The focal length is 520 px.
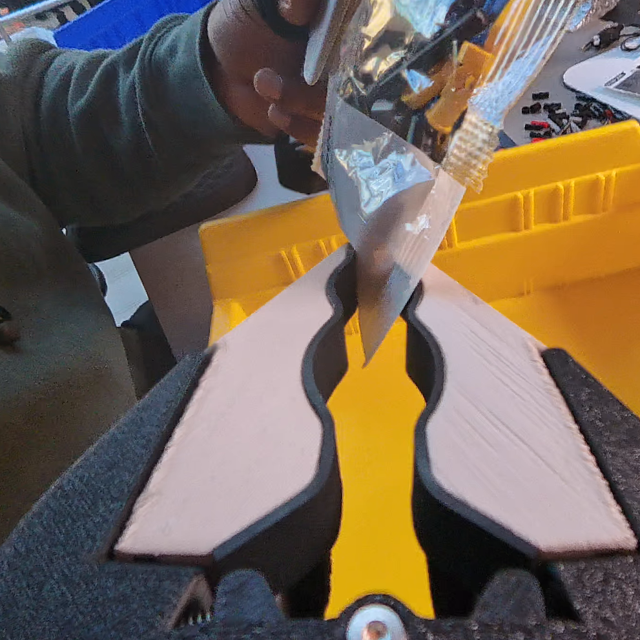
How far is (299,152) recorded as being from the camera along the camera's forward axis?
26.7 cm

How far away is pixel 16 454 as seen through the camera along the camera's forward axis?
0.760 ft

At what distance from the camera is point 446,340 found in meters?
0.096

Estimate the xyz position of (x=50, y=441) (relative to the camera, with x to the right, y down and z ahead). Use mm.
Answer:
(-116, 53, 249)

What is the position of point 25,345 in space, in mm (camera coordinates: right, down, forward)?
(-137, 12, 268)

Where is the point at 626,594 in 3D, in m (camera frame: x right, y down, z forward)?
(0.035, 0.031, 0.056)

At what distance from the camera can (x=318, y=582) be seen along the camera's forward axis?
0.245m

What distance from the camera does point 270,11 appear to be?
0.206 metres

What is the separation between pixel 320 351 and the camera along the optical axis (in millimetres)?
98

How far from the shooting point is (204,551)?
6.6cm

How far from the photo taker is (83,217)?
0.421m

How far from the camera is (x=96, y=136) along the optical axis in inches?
14.06
